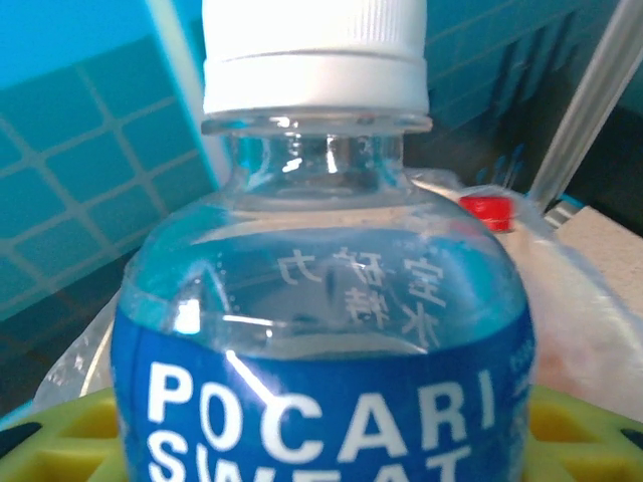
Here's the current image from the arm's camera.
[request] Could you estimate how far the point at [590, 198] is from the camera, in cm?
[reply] 61.3 cm
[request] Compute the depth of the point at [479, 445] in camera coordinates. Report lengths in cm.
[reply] 4.8 cm
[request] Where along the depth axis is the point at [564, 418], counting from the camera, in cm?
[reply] 6.9 cm
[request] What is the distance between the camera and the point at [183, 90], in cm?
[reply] 19.8 cm
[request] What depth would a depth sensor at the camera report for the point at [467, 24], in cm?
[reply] 29.8 cm
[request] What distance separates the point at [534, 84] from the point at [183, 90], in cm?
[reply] 39.5 cm
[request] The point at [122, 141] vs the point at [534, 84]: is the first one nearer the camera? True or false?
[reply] true
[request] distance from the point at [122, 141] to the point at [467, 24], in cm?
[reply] 26.4 cm
